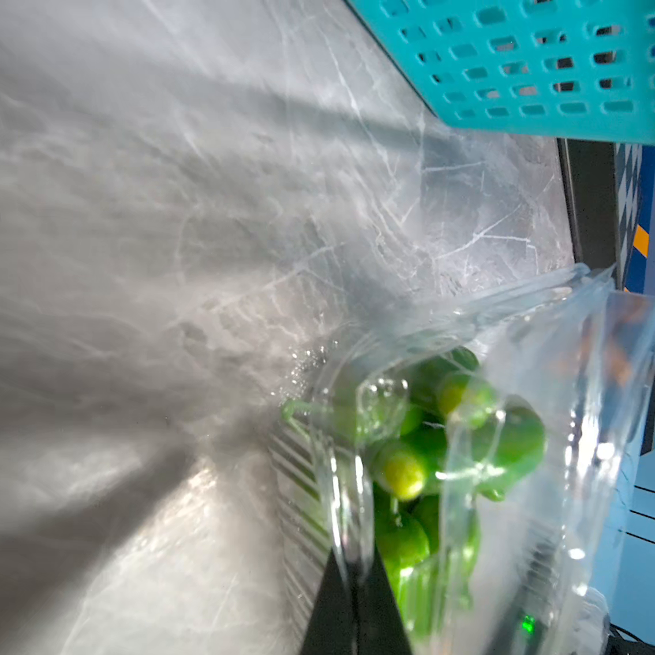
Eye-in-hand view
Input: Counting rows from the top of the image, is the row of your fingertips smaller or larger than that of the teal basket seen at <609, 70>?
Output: larger
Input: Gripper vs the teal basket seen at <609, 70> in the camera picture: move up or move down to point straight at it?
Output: up
